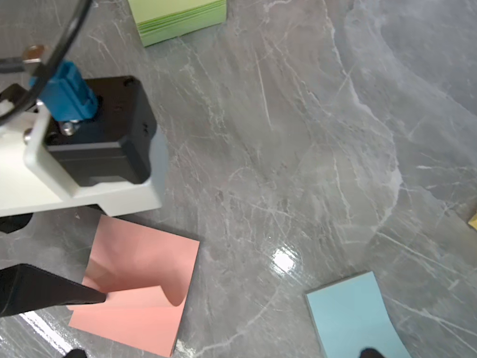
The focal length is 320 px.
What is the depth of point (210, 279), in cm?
24.0
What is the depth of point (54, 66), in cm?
8.9
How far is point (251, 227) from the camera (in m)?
0.248
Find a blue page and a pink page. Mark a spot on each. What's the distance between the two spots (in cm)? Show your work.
Blue page: at (354, 326), depth ≈ 22.6 cm
Pink page: at (143, 260), depth ≈ 23.7 cm
Difference across the image ≈ 15.8 cm
Depth difference = 23.7 − 22.6 = 1.1 cm
Straight-line distance = √(difference across the image² + depth difference²) = √(15.8² + 1.1²) = 15.8 cm
